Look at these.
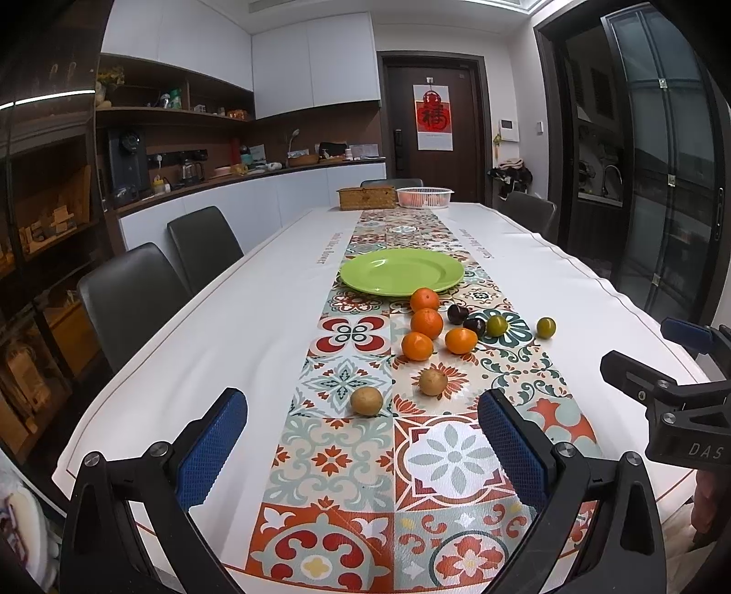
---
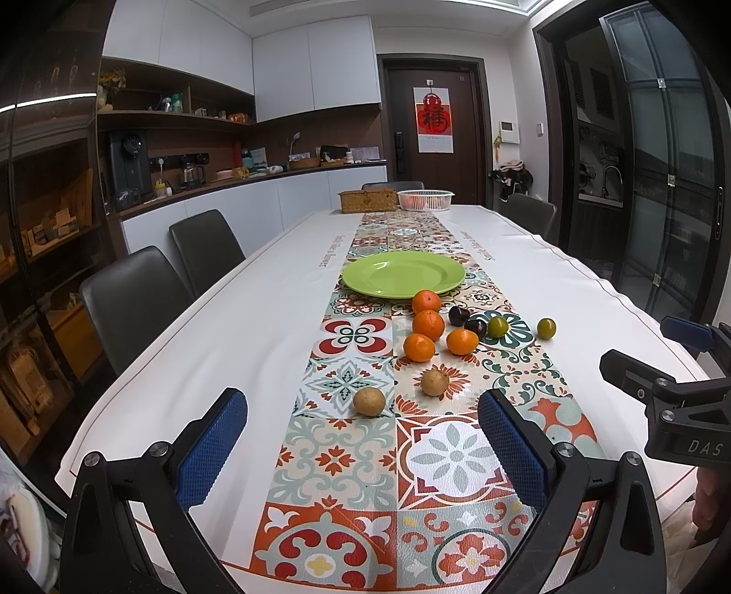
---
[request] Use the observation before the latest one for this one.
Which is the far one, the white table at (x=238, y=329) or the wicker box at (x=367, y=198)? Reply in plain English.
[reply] Measured from the camera, the farther of the white table at (x=238, y=329) and the wicker box at (x=367, y=198) is the wicker box.
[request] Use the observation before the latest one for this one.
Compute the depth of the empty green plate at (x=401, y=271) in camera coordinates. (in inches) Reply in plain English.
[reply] The empty green plate at (x=401, y=271) appears at a camera distance of 20.3 inches.
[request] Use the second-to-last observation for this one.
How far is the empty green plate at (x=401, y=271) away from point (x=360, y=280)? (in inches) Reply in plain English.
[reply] Between the empty green plate at (x=401, y=271) and point (x=360, y=280), the distance is 3.5 inches.
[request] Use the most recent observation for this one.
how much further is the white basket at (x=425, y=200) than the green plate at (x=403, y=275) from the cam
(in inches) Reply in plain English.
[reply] The white basket at (x=425, y=200) is more remote from the camera than the green plate at (x=403, y=275) by 23.4 inches.
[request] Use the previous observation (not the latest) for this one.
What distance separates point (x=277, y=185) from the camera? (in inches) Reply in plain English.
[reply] As far as I can tell, point (x=277, y=185) is 78.5 inches from the camera.
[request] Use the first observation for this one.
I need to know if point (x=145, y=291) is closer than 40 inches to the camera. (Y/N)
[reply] Y
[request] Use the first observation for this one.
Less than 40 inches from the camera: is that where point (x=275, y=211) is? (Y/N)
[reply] N
